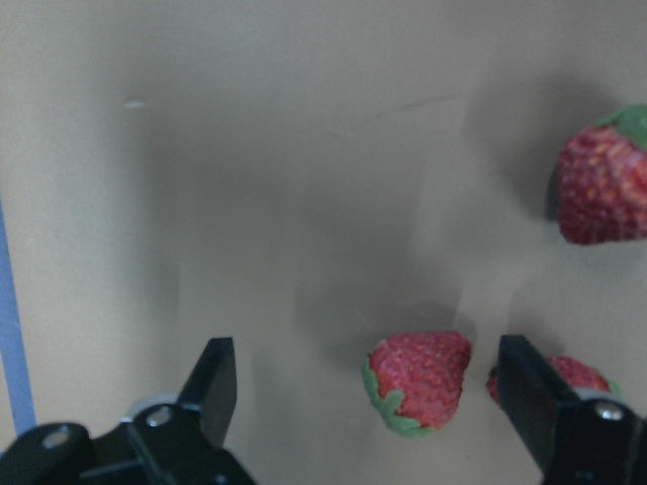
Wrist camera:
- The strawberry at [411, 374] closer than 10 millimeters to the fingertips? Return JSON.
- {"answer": false}
